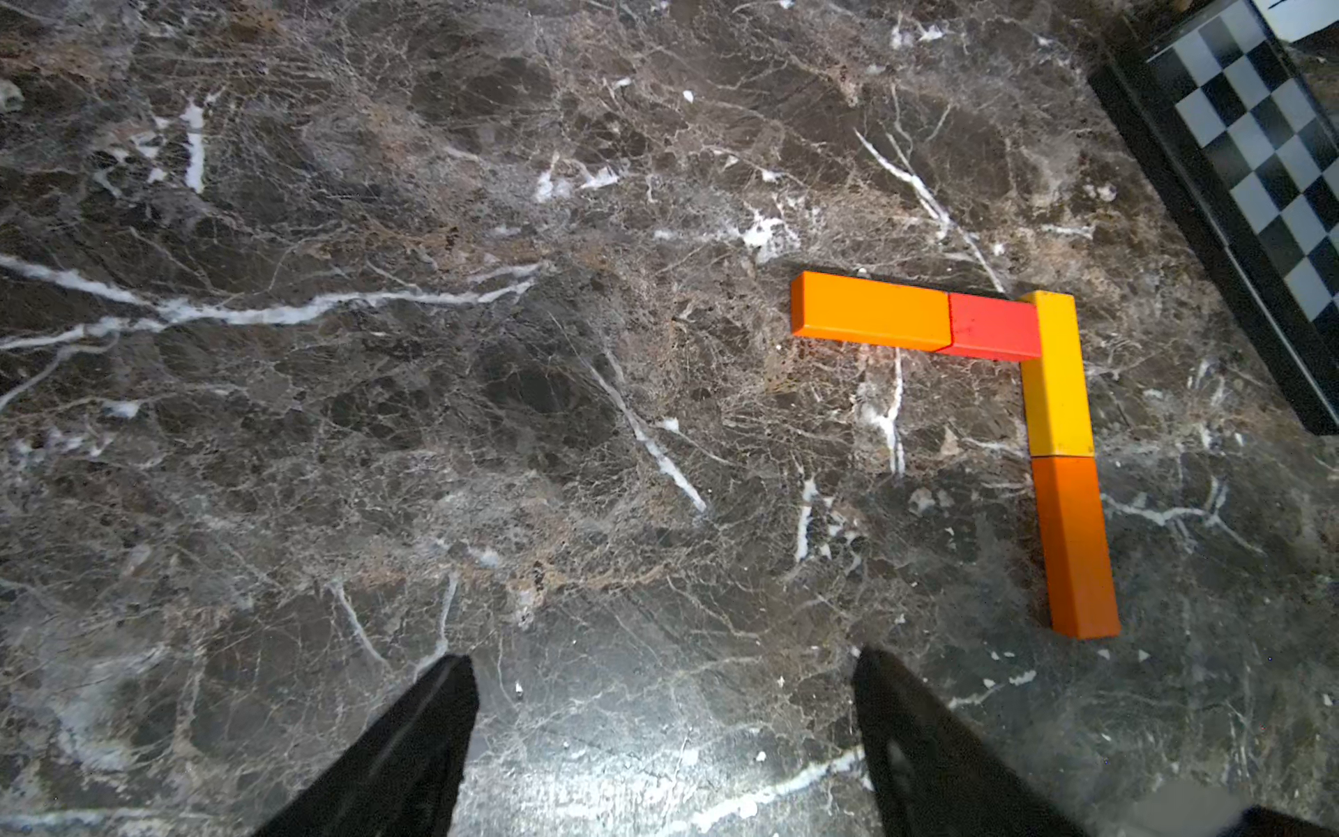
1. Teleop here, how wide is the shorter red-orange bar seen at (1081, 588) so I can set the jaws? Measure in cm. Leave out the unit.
3.4
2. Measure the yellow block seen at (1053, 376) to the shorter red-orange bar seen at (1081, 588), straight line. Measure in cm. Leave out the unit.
10.9
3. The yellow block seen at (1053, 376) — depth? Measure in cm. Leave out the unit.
27.0
